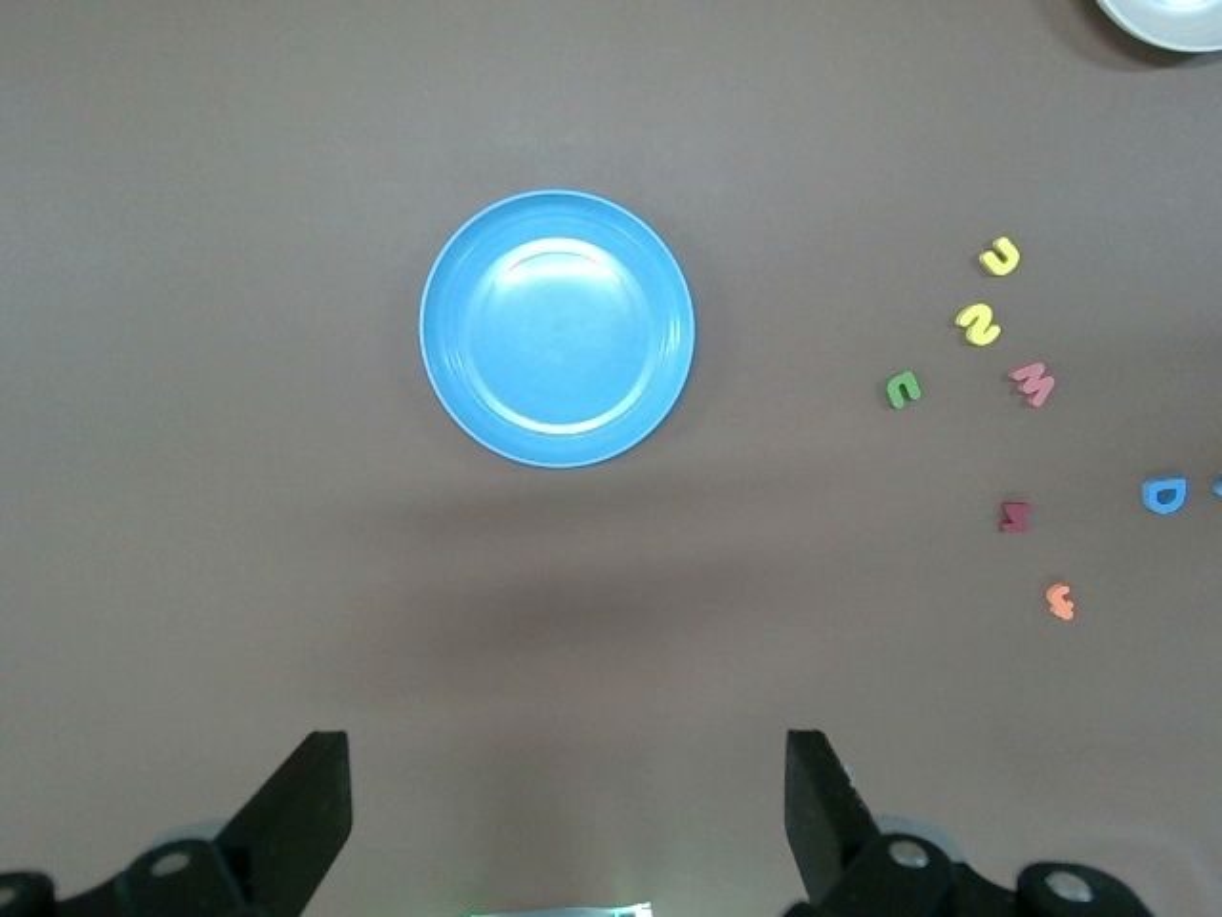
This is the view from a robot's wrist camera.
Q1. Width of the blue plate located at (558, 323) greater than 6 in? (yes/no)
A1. Yes

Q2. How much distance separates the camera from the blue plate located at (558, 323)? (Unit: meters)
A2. 0.547

